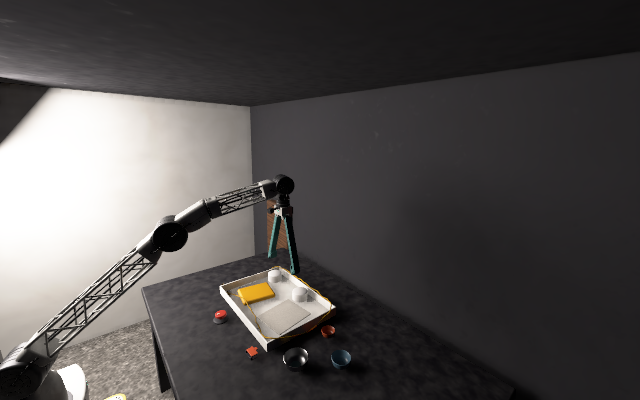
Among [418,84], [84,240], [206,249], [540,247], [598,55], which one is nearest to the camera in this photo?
[598,55]

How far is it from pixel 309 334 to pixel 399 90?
130.9 cm

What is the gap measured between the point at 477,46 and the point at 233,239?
261.6 cm

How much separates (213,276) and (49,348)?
84.6 centimetres

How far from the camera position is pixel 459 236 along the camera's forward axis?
4.060ft

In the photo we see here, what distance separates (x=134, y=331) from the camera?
2.293 m

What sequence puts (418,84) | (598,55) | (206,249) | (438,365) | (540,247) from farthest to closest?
(206,249)
(418,84)
(438,365)
(540,247)
(598,55)

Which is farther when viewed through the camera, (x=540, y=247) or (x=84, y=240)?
(x=84, y=240)

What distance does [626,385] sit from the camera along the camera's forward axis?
88.2cm

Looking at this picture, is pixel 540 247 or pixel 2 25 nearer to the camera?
pixel 2 25

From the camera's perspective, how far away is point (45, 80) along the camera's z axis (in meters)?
1.533

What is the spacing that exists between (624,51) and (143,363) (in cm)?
301.2

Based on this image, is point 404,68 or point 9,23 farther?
point 404,68

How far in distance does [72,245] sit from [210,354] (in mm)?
1641

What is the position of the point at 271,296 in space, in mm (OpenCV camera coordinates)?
(-283, 563, 1552)

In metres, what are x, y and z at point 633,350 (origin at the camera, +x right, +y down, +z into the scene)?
(1.013, 0.486, 0.859)

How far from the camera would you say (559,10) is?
0.553 meters

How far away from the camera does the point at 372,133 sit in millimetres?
1543

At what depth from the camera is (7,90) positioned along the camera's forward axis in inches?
64.95

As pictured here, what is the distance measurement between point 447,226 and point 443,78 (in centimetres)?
68.2

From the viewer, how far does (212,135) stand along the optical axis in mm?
2480

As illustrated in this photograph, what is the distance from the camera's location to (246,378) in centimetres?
105.5

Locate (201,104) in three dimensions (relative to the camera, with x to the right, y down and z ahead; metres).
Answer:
(-1.055, -0.850, 2.368)
